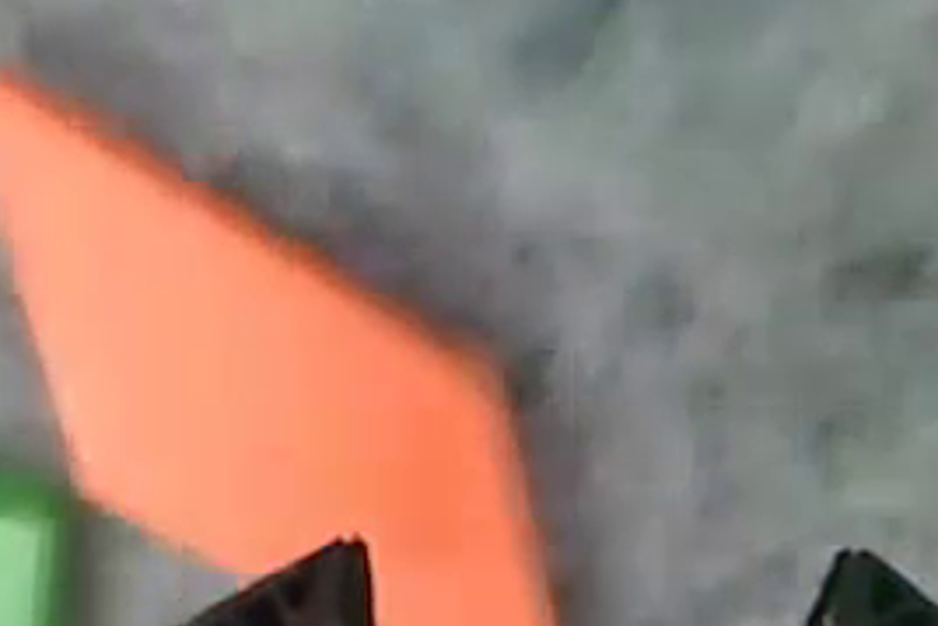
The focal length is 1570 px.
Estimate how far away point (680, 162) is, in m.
0.128
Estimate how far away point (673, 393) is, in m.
0.135
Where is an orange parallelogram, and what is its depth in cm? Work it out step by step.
Location: (260, 403)
Edge pixels: (192, 550), (354, 281)
Apparent size = √((354 − 192)² + (550 − 281)²) = 314 px
Physical size ≈ 2.6 cm
Depth = focal length × physical size ÷ apparent size = 1570 × 2.6 ÷ 314 = 13.0 cm
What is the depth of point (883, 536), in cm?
14.0
